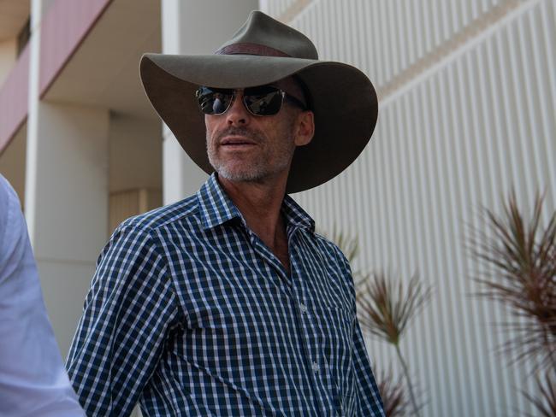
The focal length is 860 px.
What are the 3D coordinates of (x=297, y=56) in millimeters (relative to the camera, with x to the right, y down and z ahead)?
(54, -429, 2418)

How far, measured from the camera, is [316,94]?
8.43 ft

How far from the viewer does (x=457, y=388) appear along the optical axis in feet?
14.9

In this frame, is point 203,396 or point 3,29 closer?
point 203,396

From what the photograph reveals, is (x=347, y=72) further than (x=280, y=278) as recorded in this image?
Yes

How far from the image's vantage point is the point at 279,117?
7.56 feet

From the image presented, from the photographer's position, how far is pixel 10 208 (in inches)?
45.4

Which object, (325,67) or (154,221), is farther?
(325,67)

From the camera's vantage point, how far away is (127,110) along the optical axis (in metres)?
11.5

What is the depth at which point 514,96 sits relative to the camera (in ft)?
14.1

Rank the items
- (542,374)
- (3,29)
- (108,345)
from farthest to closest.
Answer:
(3,29)
(542,374)
(108,345)

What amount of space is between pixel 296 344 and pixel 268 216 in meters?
0.43

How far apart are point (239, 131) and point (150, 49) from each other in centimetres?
804

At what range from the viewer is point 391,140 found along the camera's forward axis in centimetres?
527

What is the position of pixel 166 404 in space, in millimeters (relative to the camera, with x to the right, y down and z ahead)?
(-241, 424, 1848)

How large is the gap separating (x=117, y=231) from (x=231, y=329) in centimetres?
34

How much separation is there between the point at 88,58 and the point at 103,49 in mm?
341

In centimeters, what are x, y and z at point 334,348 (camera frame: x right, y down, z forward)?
(14, 34, 208)

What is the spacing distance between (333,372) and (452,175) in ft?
9.31

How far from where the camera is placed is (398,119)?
5246 mm

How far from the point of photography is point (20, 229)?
1164 mm

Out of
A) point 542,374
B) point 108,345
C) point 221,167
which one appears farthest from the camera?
point 542,374

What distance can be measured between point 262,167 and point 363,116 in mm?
567
